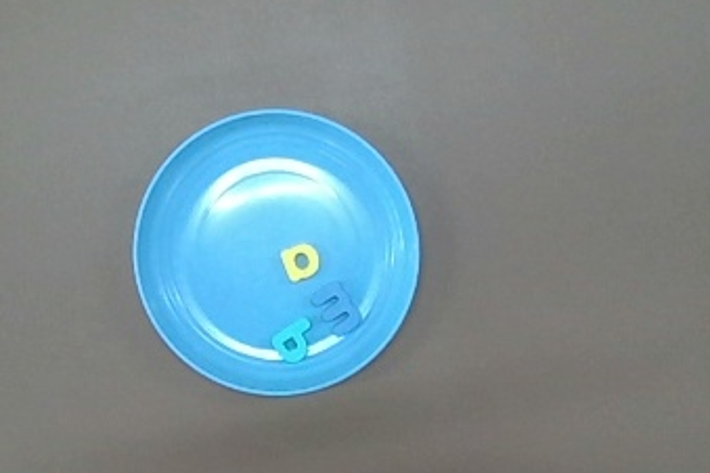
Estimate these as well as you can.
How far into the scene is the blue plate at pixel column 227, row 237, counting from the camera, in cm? 57 centimeters
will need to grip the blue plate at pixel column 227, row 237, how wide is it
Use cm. 20 centimeters
